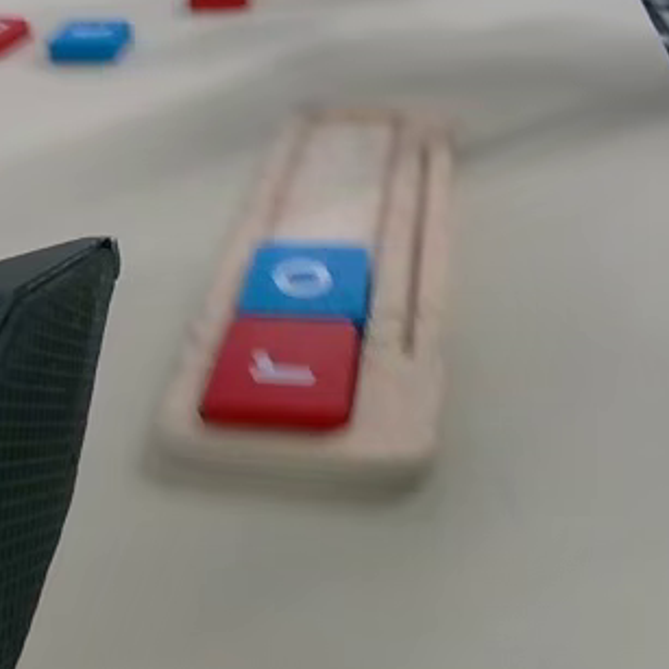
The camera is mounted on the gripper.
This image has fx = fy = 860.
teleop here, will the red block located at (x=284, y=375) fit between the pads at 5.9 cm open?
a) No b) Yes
b
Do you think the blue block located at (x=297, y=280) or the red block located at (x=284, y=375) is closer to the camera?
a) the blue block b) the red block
b
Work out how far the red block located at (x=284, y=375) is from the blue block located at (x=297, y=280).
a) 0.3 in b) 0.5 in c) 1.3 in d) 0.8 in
c
